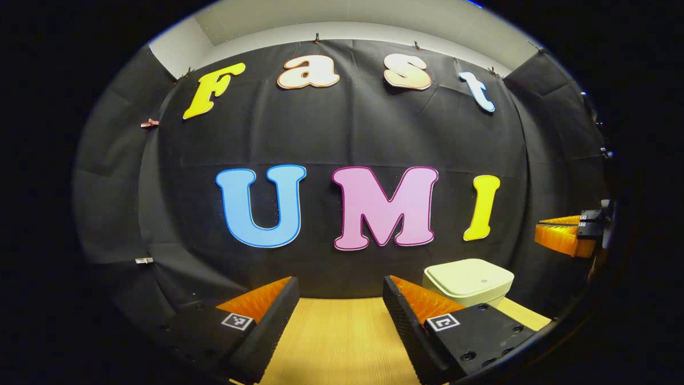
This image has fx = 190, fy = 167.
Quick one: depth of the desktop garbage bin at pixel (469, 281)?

11.6 in

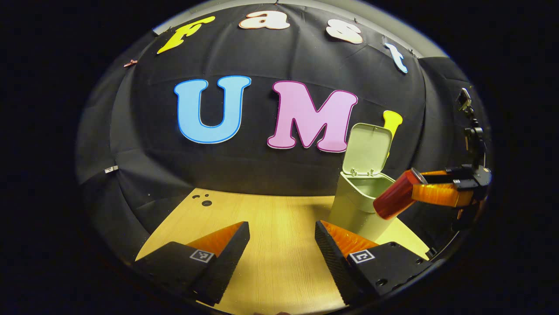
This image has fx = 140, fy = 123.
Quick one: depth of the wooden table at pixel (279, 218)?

21.3 in

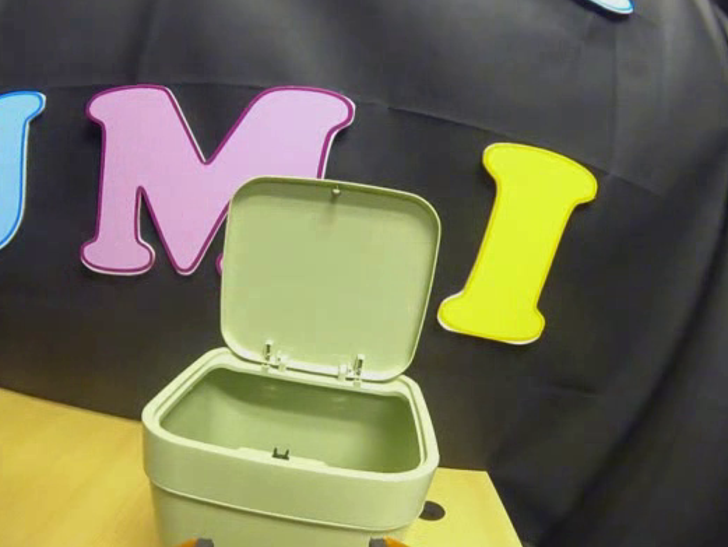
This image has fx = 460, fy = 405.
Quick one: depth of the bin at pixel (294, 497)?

8.9 in

